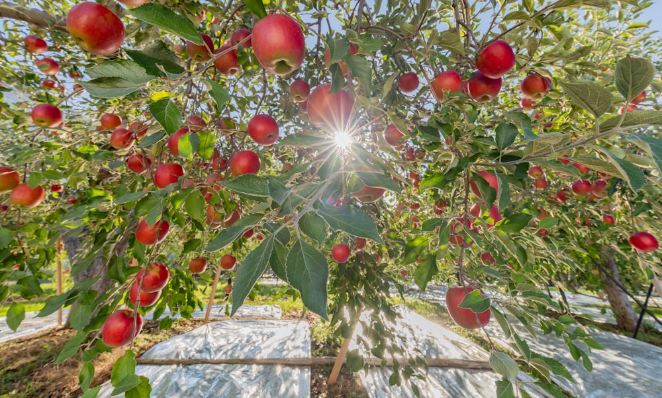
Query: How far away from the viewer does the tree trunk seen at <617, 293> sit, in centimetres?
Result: 378.9 centimetres from the camera.
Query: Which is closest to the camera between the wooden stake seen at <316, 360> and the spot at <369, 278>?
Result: Pretty sure it's the spot at <369, 278>.
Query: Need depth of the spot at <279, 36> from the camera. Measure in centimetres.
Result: Maybe 86.9 centimetres.
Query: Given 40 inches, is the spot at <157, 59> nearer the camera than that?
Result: yes
